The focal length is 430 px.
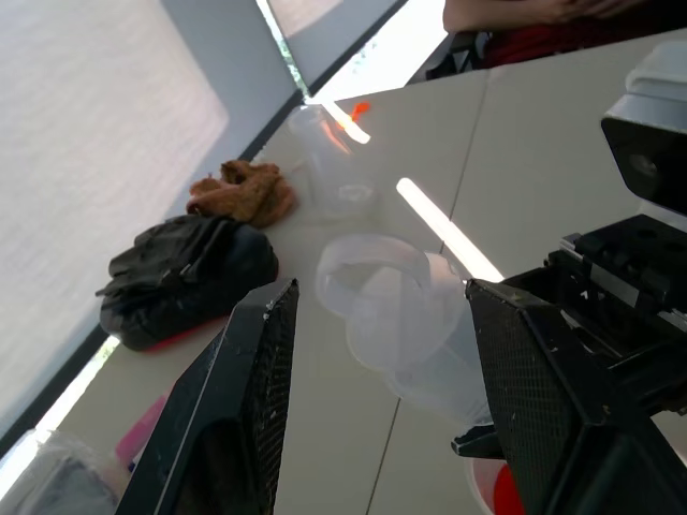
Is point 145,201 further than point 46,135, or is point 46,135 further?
point 145,201

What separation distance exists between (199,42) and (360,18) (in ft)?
2.004

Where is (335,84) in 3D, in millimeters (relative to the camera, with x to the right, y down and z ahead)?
(-23, -523, 1254)

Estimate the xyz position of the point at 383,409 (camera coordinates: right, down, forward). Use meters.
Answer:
(0.034, 0.124, 0.351)

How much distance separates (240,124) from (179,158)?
0.640 ft

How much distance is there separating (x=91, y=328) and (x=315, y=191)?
48.3cm

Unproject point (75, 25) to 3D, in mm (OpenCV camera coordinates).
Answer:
(-438, -386, 686)

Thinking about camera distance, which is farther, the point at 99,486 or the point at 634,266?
the point at 99,486

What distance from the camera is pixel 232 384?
0.204 feet

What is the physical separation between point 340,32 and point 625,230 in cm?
128.4

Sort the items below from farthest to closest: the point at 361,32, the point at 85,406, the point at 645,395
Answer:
the point at 361,32, the point at 85,406, the point at 645,395

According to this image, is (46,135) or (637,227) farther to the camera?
(46,135)

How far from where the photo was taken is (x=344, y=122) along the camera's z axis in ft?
2.478

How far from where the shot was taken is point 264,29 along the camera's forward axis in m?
1.043

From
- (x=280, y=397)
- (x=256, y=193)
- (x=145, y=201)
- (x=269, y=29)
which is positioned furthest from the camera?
(x=269, y=29)

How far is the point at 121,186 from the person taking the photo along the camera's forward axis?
761 mm

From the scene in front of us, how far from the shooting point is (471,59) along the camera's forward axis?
125.0cm

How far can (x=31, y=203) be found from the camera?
644mm

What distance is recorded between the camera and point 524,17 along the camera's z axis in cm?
101.9

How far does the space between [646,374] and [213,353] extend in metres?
0.128

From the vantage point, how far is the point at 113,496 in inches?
12.97

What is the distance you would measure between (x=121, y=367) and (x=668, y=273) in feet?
1.843

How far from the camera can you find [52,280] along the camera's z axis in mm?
671
